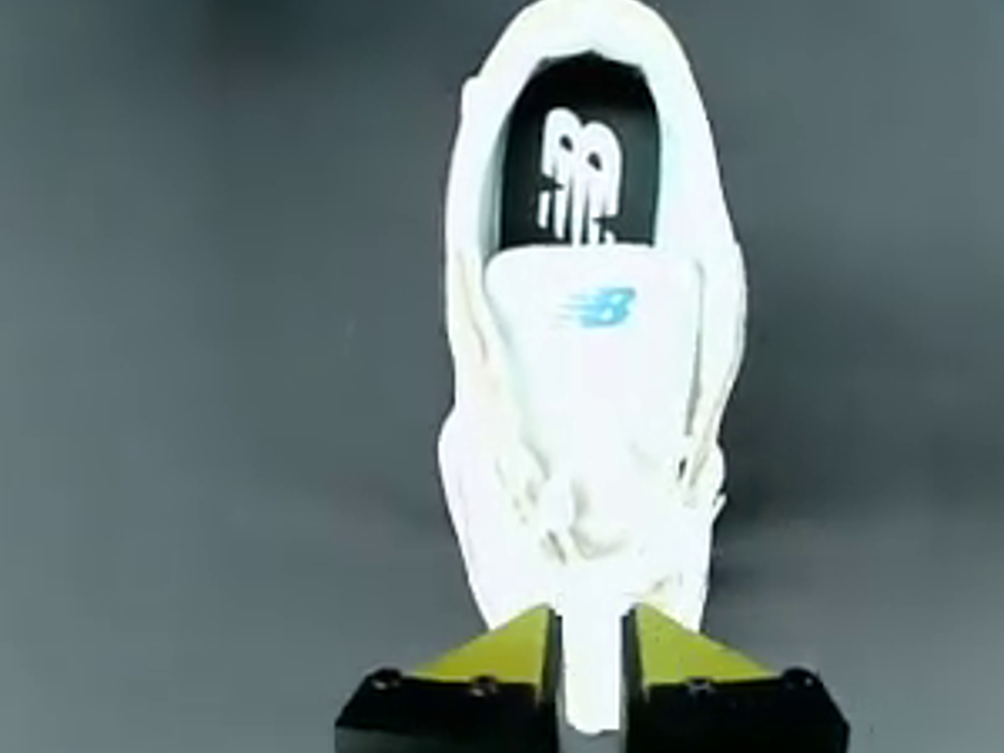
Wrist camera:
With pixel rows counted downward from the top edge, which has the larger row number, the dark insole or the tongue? the tongue
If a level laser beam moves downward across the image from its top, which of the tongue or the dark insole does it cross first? the dark insole
